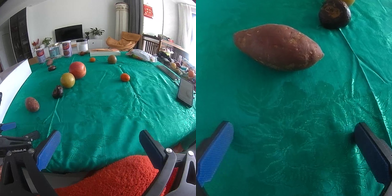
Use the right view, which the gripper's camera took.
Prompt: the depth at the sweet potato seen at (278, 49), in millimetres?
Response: That's 116 millimetres.

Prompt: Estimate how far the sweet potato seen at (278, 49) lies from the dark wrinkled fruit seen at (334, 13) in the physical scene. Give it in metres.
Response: Roughly 0.094 metres in a straight line.

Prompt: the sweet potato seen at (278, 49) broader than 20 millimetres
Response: yes

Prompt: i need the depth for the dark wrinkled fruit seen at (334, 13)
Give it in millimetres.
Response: Maybe 159 millimetres.

